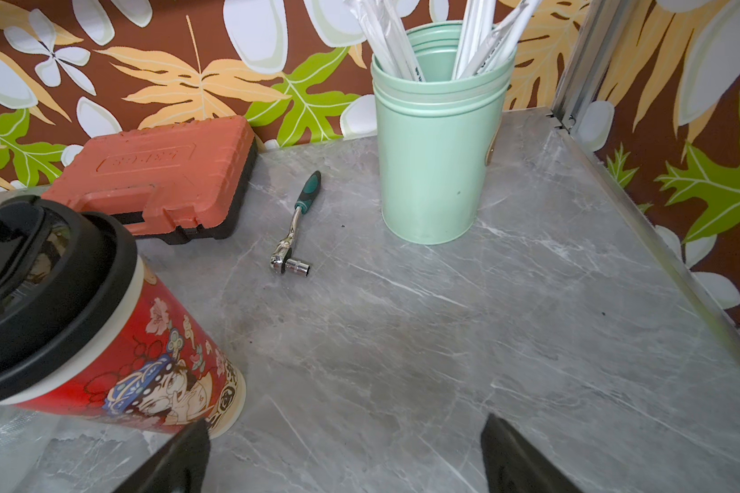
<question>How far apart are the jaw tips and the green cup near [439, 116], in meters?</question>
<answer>Around 0.210 m, I'd say.</answer>
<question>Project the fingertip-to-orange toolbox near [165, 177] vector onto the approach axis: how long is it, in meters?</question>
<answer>Around 0.318 m forward.</answer>
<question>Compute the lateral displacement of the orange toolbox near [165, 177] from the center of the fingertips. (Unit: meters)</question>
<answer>0.218 m left, more or less.</answer>
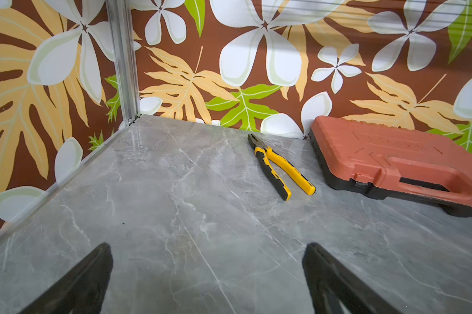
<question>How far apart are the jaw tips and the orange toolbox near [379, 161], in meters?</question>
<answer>Around 0.351 m, I'd say.</answer>
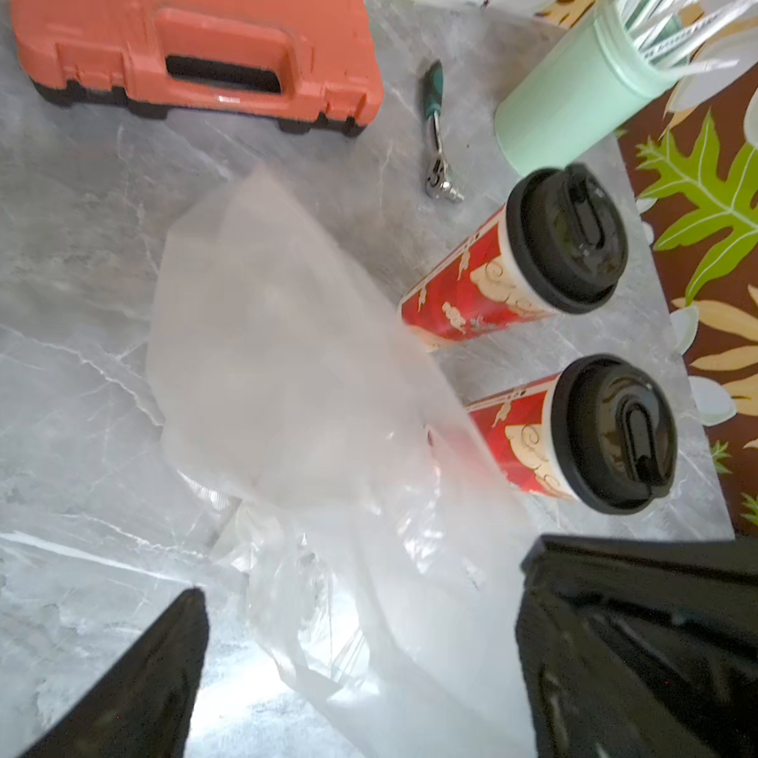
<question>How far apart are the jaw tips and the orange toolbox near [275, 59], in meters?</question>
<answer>Around 0.396 m, I'd say.</answer>
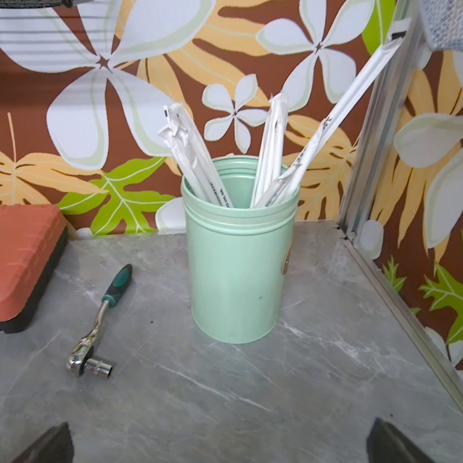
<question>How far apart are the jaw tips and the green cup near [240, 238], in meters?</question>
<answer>Around 0.178 m, I'd say.</answer>
